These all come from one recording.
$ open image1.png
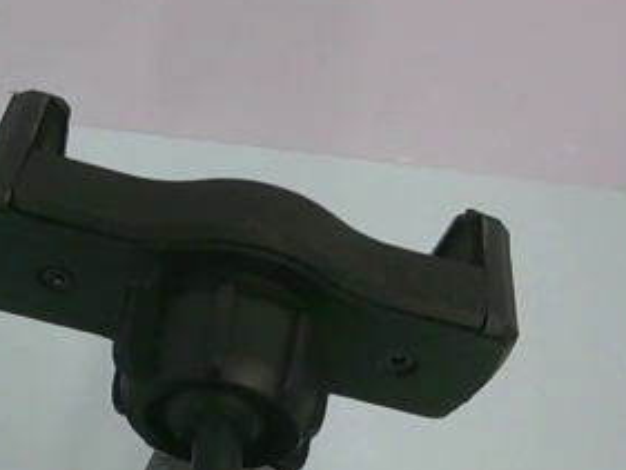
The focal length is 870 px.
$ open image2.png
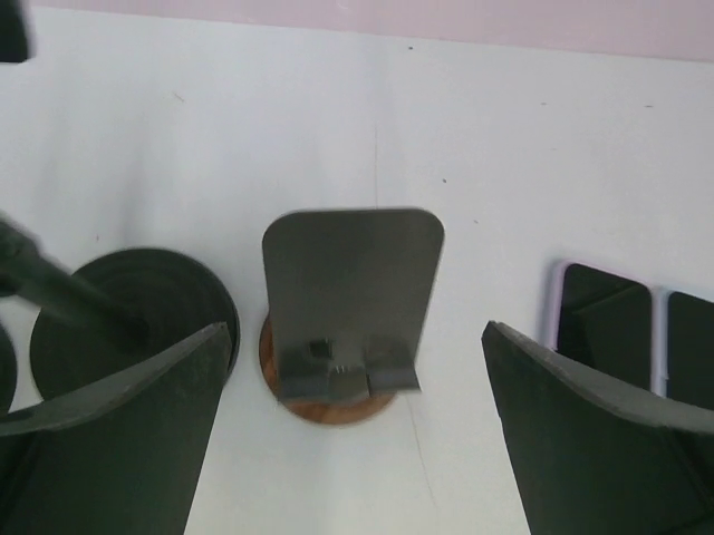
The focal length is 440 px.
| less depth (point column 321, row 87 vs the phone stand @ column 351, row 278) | the phone stand @ column 351, row 278 |
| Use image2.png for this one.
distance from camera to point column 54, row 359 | 23 cm |
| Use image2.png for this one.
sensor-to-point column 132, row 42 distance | 33 cm |
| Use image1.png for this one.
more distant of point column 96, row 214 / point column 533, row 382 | point column 533, row 382 |
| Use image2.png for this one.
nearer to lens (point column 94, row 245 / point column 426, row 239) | point column 426, row 239 |
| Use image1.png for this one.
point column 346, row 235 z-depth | 12 cm |
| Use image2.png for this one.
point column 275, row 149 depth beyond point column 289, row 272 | 15 cm |
